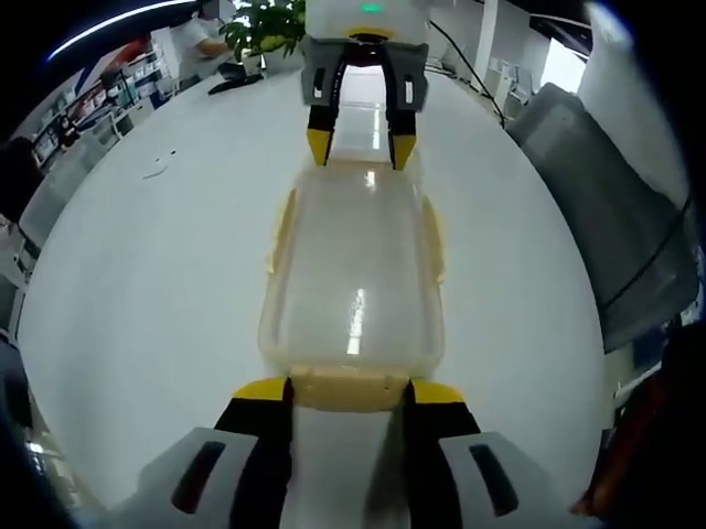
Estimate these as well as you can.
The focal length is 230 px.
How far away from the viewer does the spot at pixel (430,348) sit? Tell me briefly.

The depth is 130 mm.

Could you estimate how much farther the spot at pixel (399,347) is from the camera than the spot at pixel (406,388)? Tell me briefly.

About 24 mm further away.

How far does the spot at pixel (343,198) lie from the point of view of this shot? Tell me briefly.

The spot at pixel (343,198) sits about 186 mm away.

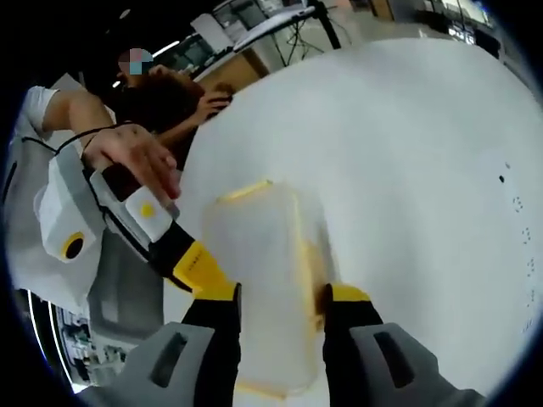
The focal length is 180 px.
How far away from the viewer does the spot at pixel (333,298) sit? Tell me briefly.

The depth is 85 mm.

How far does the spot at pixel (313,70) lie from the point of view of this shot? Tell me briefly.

The spot at pixel (313,70) sits about 337 mm away.

